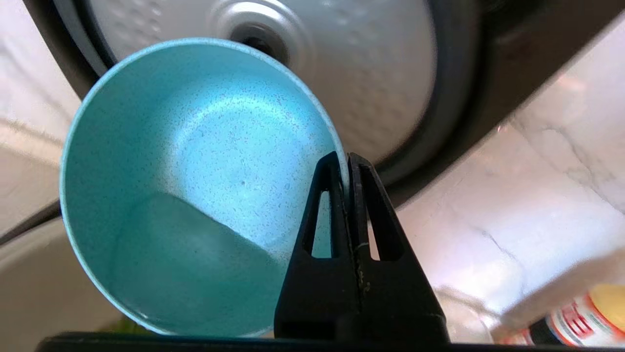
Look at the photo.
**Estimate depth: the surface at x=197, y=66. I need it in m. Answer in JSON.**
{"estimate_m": 0.138}

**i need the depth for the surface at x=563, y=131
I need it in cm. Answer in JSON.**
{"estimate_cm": 32.9}

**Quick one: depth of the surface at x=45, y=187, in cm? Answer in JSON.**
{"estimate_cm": 49.4}

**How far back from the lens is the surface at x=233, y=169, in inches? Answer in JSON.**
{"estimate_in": 6.6}

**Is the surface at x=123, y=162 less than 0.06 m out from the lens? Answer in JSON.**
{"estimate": false}

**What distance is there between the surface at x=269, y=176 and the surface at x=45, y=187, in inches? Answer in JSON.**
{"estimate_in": 20.4}

